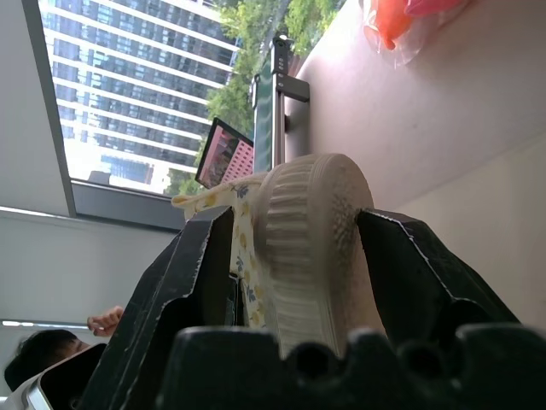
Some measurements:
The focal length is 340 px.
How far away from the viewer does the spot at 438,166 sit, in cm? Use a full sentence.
The distance from the camera to the spot at 438,166 is 26.3 cm.
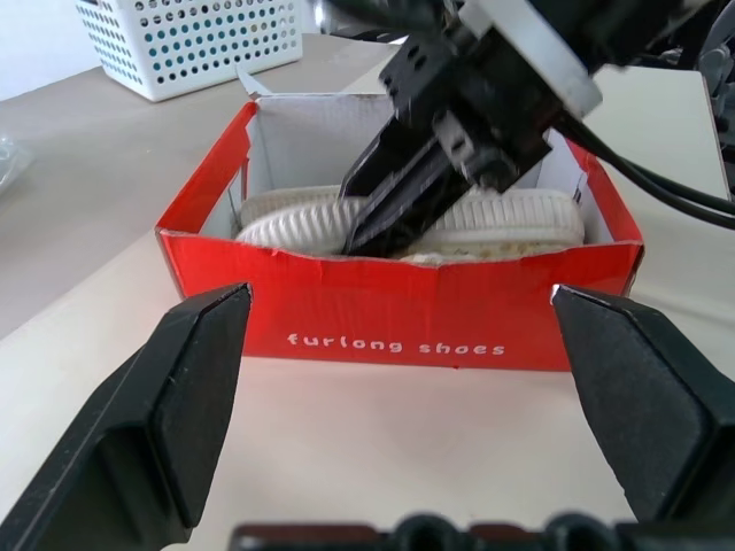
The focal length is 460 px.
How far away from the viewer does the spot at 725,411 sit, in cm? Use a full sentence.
The distance from the camera to the spot at 725,411 is 5.9 cm.
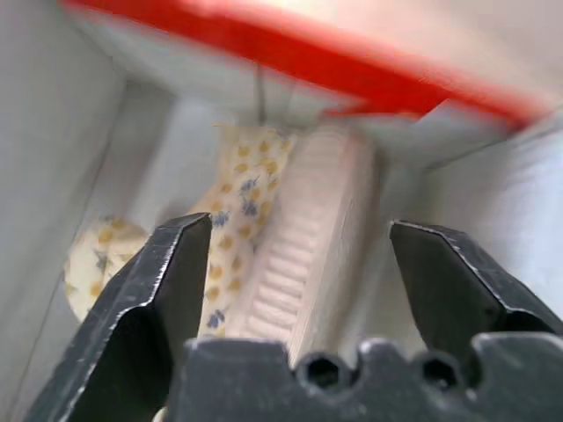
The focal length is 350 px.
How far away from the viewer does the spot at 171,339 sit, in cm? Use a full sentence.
The distance from the camera to the spot at 171,339 is 6.4 cm.
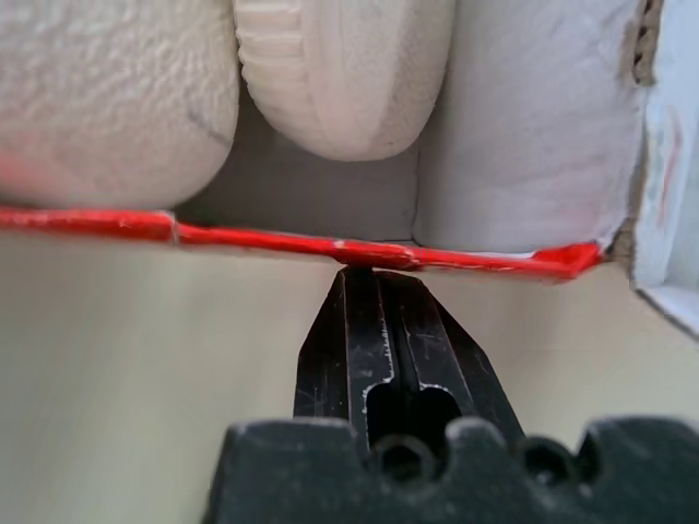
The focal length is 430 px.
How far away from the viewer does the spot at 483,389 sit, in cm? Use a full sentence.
The distance from the camera to the spot at 483,389 is 6.2 cm.
